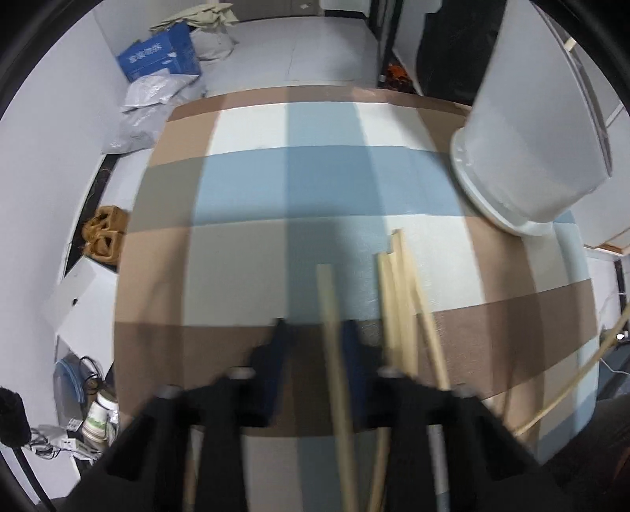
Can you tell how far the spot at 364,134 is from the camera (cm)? 16.9 cm.
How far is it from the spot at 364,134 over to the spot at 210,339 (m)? 0.180 m.
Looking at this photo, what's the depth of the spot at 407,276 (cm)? 13.2 cm.
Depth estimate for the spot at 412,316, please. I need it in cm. 12.5 cm.
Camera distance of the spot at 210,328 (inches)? 4.8 in.
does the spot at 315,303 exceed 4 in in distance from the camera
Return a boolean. True
